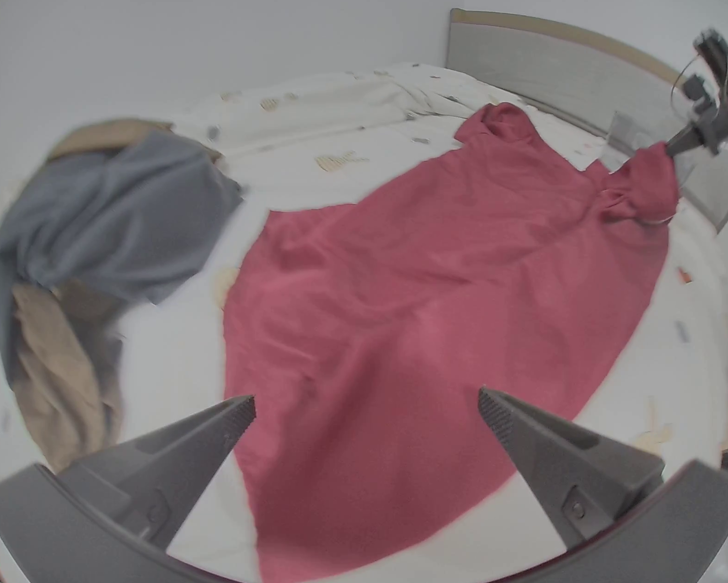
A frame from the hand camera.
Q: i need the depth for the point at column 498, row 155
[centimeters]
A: about 31.1 centimeters
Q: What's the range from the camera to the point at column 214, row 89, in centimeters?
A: about 55.9 centimeters
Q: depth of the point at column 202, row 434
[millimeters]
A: about 58 millimeters
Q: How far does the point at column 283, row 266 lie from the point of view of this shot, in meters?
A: about 0.204 meters
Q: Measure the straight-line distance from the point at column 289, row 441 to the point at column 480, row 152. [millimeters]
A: about 416 millimeters
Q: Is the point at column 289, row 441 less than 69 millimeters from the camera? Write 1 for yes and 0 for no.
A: 0
